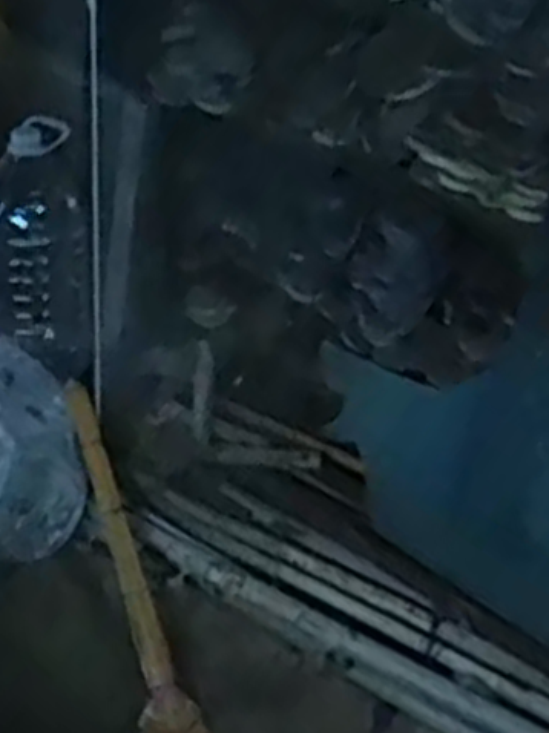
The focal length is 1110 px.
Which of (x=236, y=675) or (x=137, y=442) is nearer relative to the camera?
(x=236, y=675)

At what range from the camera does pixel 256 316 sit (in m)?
1.812

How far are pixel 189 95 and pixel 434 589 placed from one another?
0.815 m

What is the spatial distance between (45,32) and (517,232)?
2.550 feet

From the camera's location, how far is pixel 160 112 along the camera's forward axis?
1622 millimetres

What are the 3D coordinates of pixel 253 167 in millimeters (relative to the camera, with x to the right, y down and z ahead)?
(-31, -293, 1643)

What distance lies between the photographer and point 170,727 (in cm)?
163.8

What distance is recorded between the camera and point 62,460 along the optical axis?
1731 mm

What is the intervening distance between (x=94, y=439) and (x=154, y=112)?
0.539 meters

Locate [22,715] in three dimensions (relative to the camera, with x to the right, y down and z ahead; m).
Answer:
(-0.413, 0.570, 1.809)

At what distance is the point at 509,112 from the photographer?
135.9 centimetres

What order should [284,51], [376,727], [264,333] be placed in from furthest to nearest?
[264,333], [376,727], [284,51]

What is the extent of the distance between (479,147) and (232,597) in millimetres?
803

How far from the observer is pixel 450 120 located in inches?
55.40

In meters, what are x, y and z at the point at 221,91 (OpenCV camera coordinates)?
(-0.075, -0.388, 1.566)

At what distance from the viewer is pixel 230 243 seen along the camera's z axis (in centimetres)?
175.7

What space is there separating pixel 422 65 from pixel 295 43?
17.1 centimetres

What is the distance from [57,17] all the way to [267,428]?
29.06 inches

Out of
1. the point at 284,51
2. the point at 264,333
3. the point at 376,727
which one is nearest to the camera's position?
the point at 284,51

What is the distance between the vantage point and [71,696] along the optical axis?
1.847m

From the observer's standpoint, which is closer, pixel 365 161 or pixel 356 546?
pixel 365 161

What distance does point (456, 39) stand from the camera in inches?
52.44

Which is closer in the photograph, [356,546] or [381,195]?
[381,195]
